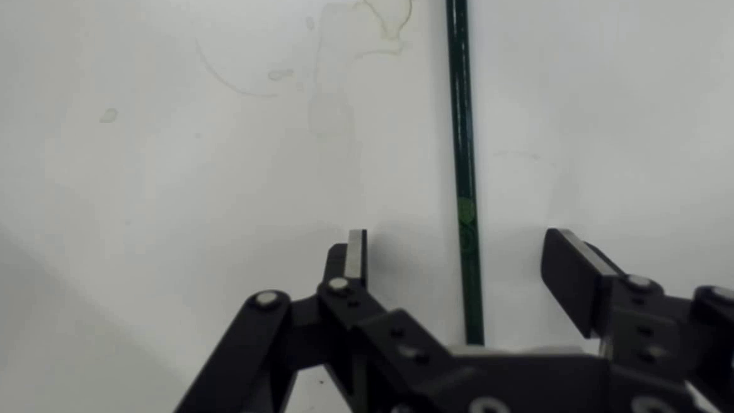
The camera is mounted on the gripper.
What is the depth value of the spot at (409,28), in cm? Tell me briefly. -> The range from the camera to the spot at (409,28) is 15.2 cm.
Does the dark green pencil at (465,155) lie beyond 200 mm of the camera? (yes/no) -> no
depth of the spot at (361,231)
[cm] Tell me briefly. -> From the viewpoint of this photo, the spot at (361,231) is 15.9 cm away.
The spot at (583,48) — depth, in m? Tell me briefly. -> From the viewpoint of this photo, the spot at (583,48) is 0.148 m away.
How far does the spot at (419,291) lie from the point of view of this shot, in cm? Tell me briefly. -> Along the camera's viewing axis, the spot at (419,291) is 17.3 cm out.
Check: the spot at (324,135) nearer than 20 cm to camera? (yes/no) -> yes
